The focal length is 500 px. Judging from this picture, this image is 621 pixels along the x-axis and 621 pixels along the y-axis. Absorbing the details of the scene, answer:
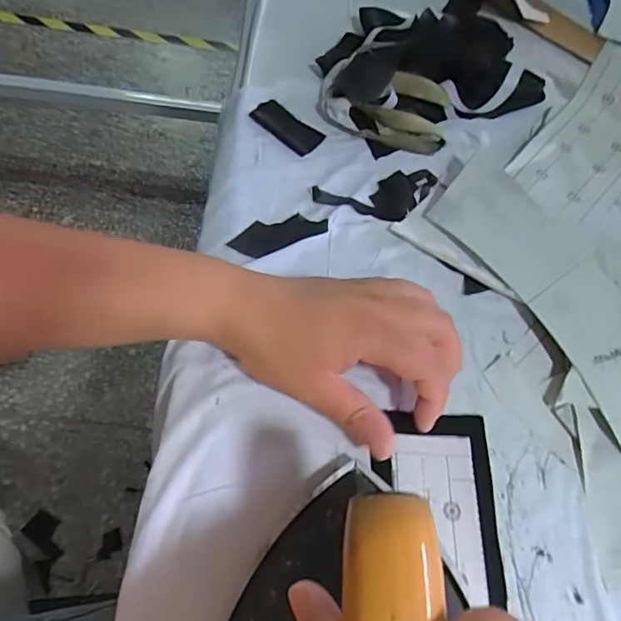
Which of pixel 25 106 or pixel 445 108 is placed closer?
pixel 445 108

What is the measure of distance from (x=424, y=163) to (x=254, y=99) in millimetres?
146

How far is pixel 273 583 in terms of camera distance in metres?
0.233

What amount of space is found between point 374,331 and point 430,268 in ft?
0.351

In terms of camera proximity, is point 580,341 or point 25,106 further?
point 25,106

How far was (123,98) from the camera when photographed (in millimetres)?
1410

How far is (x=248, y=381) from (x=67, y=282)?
0.366 feet

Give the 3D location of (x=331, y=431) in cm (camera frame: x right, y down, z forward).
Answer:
(1.2, 7.0, 28.7)

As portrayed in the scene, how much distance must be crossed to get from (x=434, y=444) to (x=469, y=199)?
17.5 cm

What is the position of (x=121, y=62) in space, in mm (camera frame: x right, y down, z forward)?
(-645, -847, 1705)

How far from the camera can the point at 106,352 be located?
1.152 metres

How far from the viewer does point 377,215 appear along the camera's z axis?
361mm

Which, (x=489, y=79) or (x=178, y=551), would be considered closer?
(x=178, y=551)

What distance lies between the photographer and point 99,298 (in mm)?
253

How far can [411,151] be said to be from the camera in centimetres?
39.4

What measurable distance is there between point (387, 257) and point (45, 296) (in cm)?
20.9

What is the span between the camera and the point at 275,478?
0.272 meters

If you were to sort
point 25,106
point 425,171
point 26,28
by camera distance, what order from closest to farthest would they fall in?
point 425,171 < point 25,106 < point 26,28

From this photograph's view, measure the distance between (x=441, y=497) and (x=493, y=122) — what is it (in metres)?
0.305

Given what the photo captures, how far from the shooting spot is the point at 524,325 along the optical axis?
1.077ft

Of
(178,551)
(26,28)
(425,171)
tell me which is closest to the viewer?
(178,551)

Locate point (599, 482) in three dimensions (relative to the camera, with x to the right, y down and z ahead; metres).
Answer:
(0.163, 0.097, 0.282)

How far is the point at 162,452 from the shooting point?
27.7cm
